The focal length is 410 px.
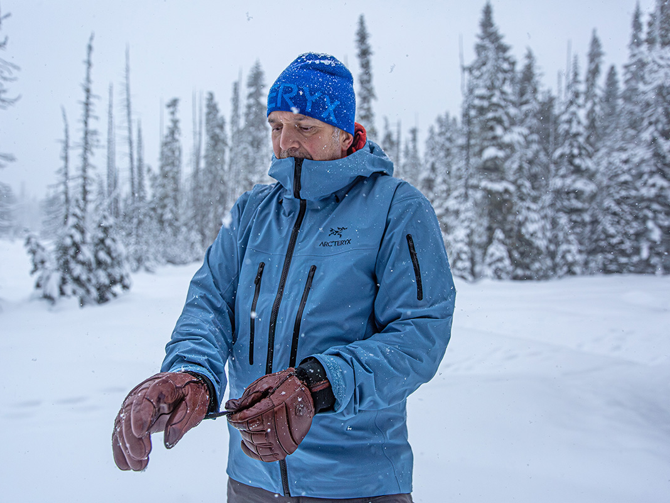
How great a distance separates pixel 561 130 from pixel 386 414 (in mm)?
28895

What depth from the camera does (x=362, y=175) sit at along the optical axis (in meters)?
1.73

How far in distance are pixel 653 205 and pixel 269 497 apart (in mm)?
29473

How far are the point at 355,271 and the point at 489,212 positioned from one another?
2235 cm

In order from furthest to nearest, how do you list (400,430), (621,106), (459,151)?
(621,106) > (459,151) > (400,430)

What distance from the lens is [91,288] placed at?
13.2 metres

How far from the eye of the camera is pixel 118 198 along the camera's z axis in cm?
2480

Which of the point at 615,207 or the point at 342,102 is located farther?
the point at 615,207

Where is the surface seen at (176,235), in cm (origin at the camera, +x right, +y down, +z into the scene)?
(-1398, -142, 3638)

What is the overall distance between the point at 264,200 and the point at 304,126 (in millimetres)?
407

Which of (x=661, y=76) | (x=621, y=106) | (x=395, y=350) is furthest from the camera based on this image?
(x=621, y=106)

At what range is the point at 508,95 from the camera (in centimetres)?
2209

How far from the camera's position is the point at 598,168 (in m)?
29.7

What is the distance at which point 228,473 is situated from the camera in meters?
1.84

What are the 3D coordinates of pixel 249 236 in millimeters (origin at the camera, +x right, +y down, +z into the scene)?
(-397, -72, 1911)

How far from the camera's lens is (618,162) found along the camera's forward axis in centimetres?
2518

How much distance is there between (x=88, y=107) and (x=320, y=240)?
1751 centimetres

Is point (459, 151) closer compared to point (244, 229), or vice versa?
point (244, 229)

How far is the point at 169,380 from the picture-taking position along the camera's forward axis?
1.33m

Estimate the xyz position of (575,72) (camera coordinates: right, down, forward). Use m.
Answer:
(14.55, -10.82, 24.91)

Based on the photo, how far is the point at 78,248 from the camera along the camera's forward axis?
1322 centimetres

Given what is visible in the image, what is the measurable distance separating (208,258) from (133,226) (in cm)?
3023

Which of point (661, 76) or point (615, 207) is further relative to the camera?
point (615, 207)
